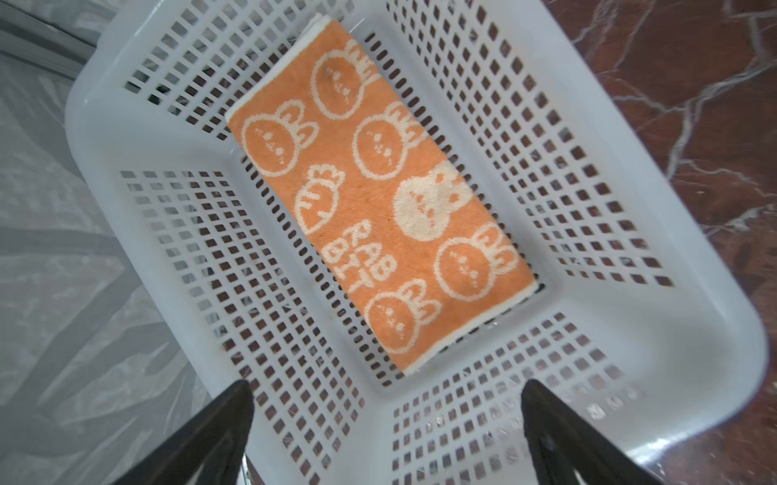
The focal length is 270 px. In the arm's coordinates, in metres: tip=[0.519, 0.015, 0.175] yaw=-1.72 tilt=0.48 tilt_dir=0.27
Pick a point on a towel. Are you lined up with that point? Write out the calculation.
Towel: pixel (427, 266)
Spot straight below the gripper: (418, 300)
Gap right in the image ≈ 0.007 m
Gap up in the image ≈ 0.026 m
Image right, in the arm's axes = (cos(yaw), sin(yaw)) = (cos(-1.72), sin(-1.72)) = (-0.149, -0.989)
Image up, in the arm's axes = (-sin(yaw), cos(yaw)) = (0.989, -0.149)
Move = gap right · image right + gap up · image up = 0.007 · (-0.149, -0.989) + 0.026 · (0.989, -0.149) = (0.025, -0.011) m
Target = tip + move = (0.519, 0.015) + (0.025, -0.011) = (0.544, 0.004) m
Distance to move = √(0.025² + (-0.011)²) = 0.027 m
Lined up (within 0.02 m)? 0.027 ≥ 0.02, so no
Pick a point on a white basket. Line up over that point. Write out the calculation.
White basket: pixel (637, 332)
Spot straight below the gripper: (418, 300)
Gap right in the image ≈ 0.131 m
Gap up in the image ≈ -0.001 m
Image right, in the arm's axes = (cos(yaw), sin(yaw)) = (cos(-1.72), sin(-1.72)) = (-0.149, -0.989)
Image up, in the arm's axes = (-sin(yaw), cos(yaw)) = (0.989, -0.149)
Move = gap right · image right + gap up · image up = 0.131 · (-0.149, -0.989) + (-0.001) · (0.989, -0.149) = (-0.021, -0.129) m
Target = tip + move = (0.519, 0.015) + (-0.021, -0.129) = (0.498, -0.114) m
Distance to move = √((-0.021)² + (-0.129)²) = 0.131 m
Lined up already (within 0.02 m)? 0.131 ≥ 0.02, so no
